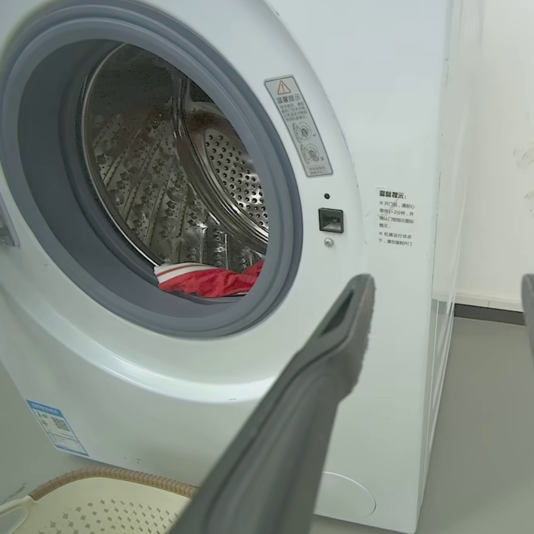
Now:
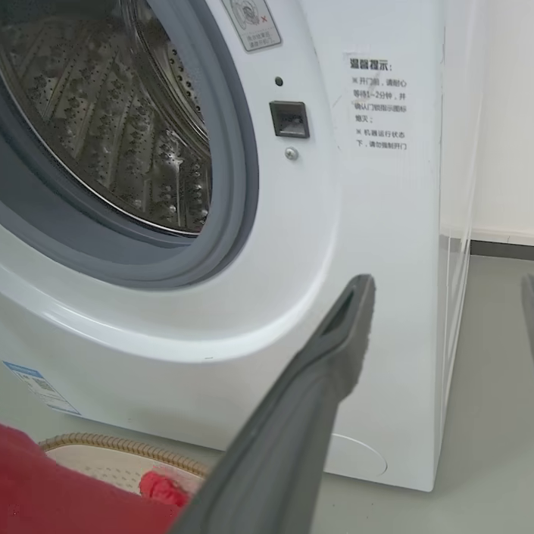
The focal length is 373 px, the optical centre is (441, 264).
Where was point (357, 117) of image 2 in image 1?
[381, 224]
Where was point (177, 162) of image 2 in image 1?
[202, 228]
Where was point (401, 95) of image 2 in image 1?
[411, 213]
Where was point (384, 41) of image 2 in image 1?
[402, 180]
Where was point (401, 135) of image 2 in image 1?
[409, 237]
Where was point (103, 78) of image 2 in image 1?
[150, 156]
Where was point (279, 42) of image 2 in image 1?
[330, 173]
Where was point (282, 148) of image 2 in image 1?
[323, 238]
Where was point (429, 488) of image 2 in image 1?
[412, 530]
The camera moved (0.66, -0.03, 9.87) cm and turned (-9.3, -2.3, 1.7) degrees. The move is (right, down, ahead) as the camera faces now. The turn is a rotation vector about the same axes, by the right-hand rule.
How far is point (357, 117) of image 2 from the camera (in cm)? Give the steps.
In image 1: (381, 224)
Lens distortion: small
Without the rotation = (381, 224) rotated by (9.3, 2.3, -1.7) degrees = (393, 163)
Disparity in y = 163 - 117 = 46 px
Pixels from centre = 163 - 264 = -101 px
Depth = (focal length * move down - pixels from centre * move ahead) / disparity = (373 * (-0.03) - (-101) * 9.87) / 46 = (-11.19 - (-996.87)) / 46 = 985.68 / 46 = 21.4 cm
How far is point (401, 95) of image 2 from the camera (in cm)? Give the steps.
In image 1: (411, 213)
Lens distortion: small
Without the rotation = (411, 213) rotated by (9.3, 2.3, -1.7) degrees = (423, 150)
Disparity in y = 150 - 95 = 55 px
Pixels from centre = 150 - 264 = -114 px
Depth = (focal length * move down - pixels from centre * move ahead) / disparity = (373 * (-0.03) - (-114) * 9.87) / 55 = (-11.19 - (-1125.18)) / 55 = 1113.99 / 55 = 20.3 cm
